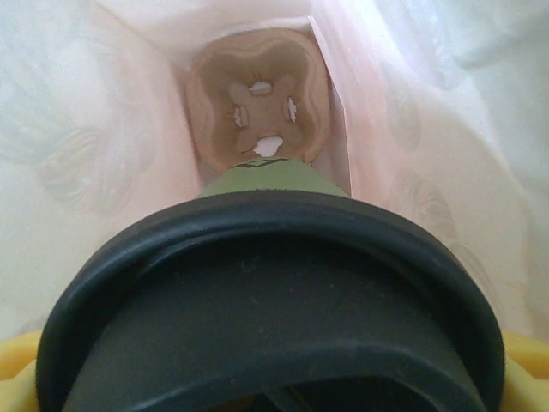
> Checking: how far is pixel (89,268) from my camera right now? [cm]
6.2
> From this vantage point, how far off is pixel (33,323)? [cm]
30.4
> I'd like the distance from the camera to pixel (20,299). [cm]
30.0
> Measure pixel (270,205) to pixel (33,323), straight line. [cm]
34.7
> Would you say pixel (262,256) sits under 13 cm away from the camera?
yes
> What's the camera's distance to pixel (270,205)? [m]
0.061
